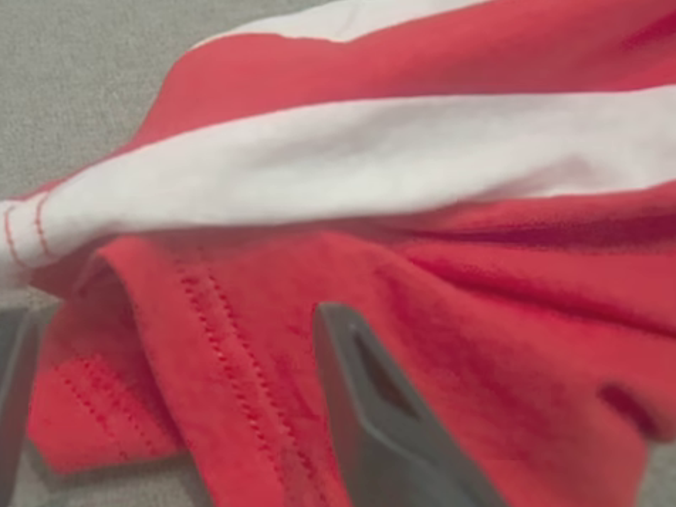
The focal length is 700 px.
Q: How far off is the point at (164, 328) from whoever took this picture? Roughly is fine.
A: About 12 centimetres.
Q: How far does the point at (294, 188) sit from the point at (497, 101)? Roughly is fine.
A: About 5 centimetres.
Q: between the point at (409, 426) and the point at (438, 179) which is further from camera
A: The point at (438, 179).
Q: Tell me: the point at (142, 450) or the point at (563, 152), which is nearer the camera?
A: The point at (142, 450).
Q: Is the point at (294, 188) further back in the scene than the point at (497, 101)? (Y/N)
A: N.
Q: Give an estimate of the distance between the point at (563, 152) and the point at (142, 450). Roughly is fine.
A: About 11 centimetres.
